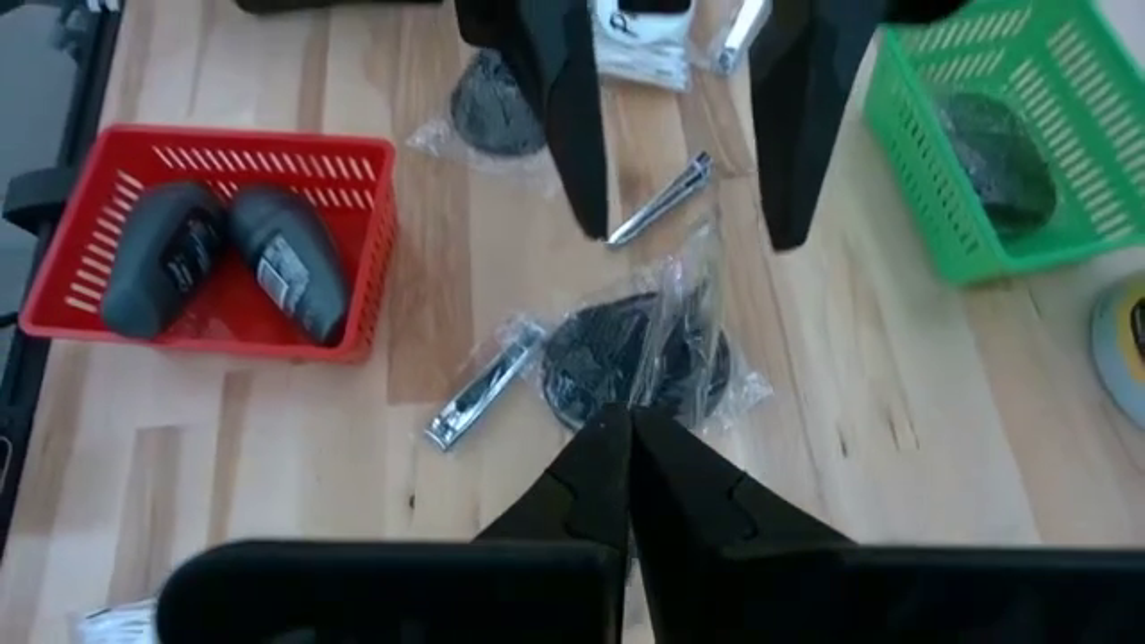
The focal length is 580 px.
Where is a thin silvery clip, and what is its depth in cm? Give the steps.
Pixel: (455, 421)
Opposite edges: (437, 444), (534, 325)
Apparent size = sqrt((534 - 437)^2 + (444 - 325)^2) = 154 px
True size: about 7.8 cm
Depth = focal length * true size / apparent size = 580 * 7.8 / 154 = 29.4 cm
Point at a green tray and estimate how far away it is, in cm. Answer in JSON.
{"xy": [1031, 52], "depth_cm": 33.1}
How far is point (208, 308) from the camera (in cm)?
31.2
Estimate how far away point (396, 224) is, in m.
0.33
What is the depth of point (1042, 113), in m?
0.33
